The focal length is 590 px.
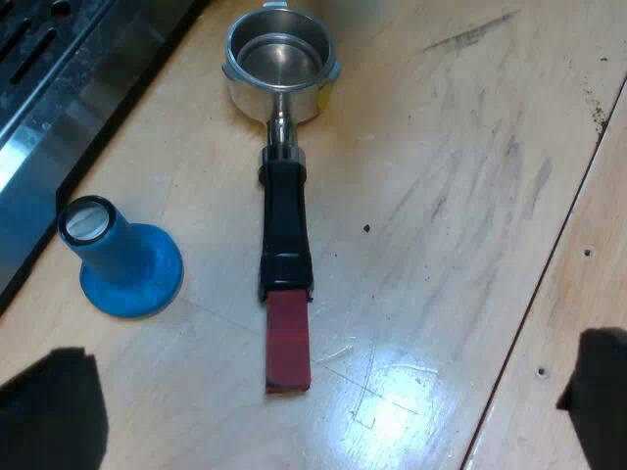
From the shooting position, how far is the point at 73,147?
0.311 m

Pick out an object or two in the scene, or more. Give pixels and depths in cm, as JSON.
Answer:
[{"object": "blue tamper", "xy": [122, 259], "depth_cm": 27.2}, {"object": "wooden table", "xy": [470, 195], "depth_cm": 33.1}, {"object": "espresso machine", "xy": [49, 88], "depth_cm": 29.6}, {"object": "metal holder", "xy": [284, 186], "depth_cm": 30.9}]

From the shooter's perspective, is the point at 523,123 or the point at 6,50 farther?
the point at 523,123

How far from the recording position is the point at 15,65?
11.82 inches

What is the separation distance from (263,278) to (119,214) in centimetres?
7.4

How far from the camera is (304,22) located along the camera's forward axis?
0.336 m

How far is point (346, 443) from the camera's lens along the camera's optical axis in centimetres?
28.6

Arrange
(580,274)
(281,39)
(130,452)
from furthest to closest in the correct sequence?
(281,39), (580,274), (130,452)

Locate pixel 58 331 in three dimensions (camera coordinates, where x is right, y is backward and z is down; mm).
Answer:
(-136, -308, 42)

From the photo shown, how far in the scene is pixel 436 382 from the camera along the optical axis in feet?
0.970

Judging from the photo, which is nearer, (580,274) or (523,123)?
(580,274)

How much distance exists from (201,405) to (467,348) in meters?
0.136

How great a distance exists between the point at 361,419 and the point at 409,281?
0.075 meters

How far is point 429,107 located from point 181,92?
149 mm

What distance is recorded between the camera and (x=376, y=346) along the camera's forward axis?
30.2 cm

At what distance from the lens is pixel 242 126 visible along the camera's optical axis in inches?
13.83

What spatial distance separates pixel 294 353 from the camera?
28.6cm

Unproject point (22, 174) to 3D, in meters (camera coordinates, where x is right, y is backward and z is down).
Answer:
(-0.143, -0.285, -0.036)
